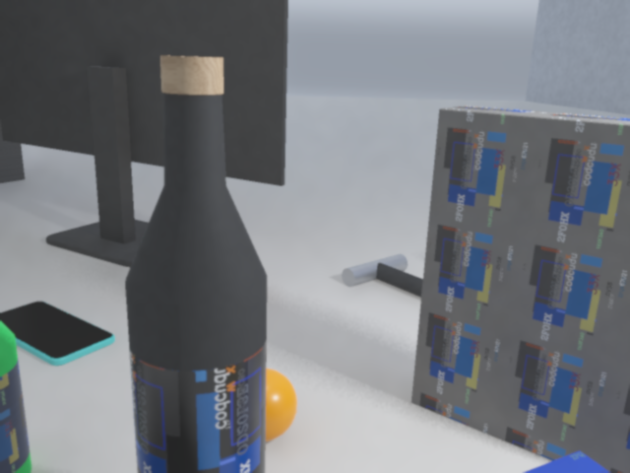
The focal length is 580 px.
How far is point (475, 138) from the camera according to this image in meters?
0.44

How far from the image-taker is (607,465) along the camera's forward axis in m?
0.44

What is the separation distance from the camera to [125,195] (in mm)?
906

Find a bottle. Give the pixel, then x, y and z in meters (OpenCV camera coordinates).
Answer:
(197,299), at (-0.057, 0.030, 0.280)

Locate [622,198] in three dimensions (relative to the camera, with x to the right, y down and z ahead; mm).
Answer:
(209, -26, 392)

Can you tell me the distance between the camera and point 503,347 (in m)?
0.47

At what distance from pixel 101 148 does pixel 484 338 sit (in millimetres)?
667

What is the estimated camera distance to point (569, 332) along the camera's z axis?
1.420ft

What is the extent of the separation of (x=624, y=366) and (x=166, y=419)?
0.32 metres

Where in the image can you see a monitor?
[116,97]

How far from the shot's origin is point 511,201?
1.437 feet

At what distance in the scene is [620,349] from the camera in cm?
41.3

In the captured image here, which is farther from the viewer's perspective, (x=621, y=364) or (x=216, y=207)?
(x=621, y=364)

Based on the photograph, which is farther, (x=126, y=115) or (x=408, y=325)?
(x=126, y=115)

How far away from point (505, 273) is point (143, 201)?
36.99 inches

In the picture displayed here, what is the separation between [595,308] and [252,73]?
0.51 metres

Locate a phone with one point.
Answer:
(54, 333)

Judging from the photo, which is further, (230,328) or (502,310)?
(502,310)

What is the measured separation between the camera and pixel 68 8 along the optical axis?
2.941ft

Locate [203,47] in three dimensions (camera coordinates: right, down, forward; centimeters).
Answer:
(-15.2, -25.6, 78.2)
